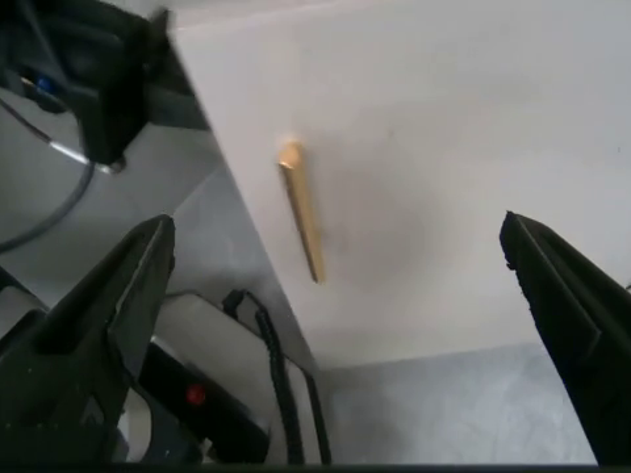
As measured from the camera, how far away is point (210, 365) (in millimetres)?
681

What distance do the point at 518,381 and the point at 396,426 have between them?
0.239m

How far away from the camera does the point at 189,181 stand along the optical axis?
106.8cm

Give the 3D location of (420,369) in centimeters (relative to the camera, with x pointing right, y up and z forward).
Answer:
(20.0, -25.6, 83.2)

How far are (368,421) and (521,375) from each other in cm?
29.4

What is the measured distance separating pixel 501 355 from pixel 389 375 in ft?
0.697

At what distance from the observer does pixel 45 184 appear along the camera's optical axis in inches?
30.04

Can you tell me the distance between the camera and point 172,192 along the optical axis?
104.2cm

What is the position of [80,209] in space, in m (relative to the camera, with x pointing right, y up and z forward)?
(-0.470, 0.054, 0.853)

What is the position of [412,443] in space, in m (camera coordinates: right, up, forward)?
(0.175, -0.376, 0.784)

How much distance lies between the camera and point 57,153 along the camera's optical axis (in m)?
0.753

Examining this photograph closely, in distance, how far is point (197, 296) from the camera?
0.752 meters

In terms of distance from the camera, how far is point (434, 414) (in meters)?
0.796

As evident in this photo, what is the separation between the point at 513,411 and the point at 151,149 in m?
0.883

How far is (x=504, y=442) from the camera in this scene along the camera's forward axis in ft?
2.492

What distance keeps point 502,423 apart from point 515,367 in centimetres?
10.4

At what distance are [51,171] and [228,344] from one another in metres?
0.447

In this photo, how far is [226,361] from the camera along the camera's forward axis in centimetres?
68.6
